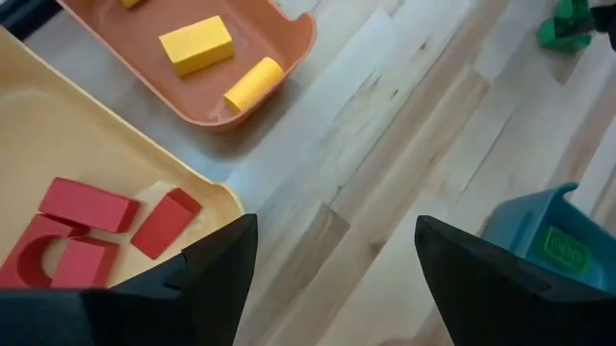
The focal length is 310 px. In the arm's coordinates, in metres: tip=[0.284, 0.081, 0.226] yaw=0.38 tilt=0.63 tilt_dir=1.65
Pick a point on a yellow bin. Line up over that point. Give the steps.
Yellow bin: pixel (58, 135)
Going straight down, the gripper lands at: (277, 246)
Error right in the image ~ -0.203 m
Error up in the image ~ 0.097 m
Image right, in the arm's axes = (cos(yaw), sin(yaw)) = (cos(0.38), sin(0.38)) = (0.929, 0.371)
Image up, in the arm's axes = (-sin(yaw), cos(yaw)) = (-0.371, 0.929)
Move = error right * image right + error up * image up = -0.203 * (0.929, 0.371) + 0.097 * (-0.371, 0.929) = (-0.225, 0.015) m
New position = tip + move = (0.284, 0.081) + (-0.225, 0.015) = (0.059, 0.096) m
Distance to move = sqrt((-0.225)**2 + 0.015**2) = 0.225 m
Lined up already (within 0.02 m)? 0.225 >= 0.02, so no
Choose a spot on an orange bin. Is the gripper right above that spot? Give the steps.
Orange bin: pixel (279, 58)
Going straight down, the gripper lands at: (277, 246)
Error right in the image ~ -0.005 m
Error up in the image ~ 0.195 m
Image right, in the arm's axes = (cos(yaw), sin(yaw)) = (cos(0.38), sin(0.38)) = (0.929, 0.371)
Image up, in the arm's axes = (-sin(yaw), cos(yaw)) = (-0.371, 0.929)
Move = error right * image right + error up * image up = -0.005 * (0.929, 0.371) + 0.195 * (-0.371, 0.929) = (-0.077, 0.179) m
New position = tip + move = (0.284, 0.081) + (-0.077, 0.179) = (0.207, 0.260) m
Distance to move = sqrt((-0.077)**2 + 0.179**2) = 0.195 m
Lined up (within 0.02 m)? 0.195 >= 0.02, so no
